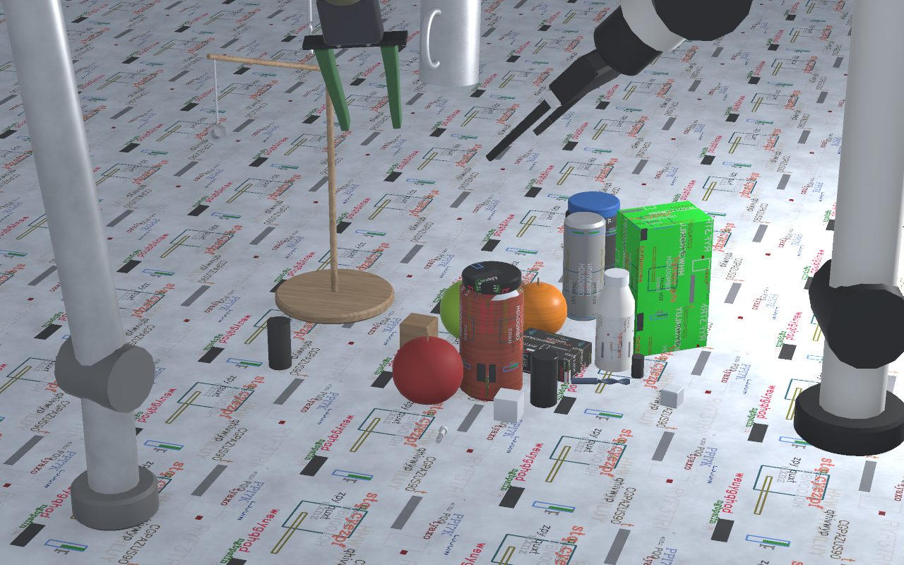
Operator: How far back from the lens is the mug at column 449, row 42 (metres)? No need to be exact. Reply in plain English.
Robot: 2.3 m from the camera.
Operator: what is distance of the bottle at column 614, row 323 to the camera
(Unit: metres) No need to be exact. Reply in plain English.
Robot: That's 2.3 m.
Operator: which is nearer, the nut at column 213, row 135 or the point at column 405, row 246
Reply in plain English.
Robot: The nut at column 213, row 135, I think.
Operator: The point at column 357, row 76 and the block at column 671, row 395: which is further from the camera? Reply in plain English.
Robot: That would be the point at column 357, row 76.
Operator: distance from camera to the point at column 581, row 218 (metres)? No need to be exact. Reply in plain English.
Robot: That's 2.4 m.
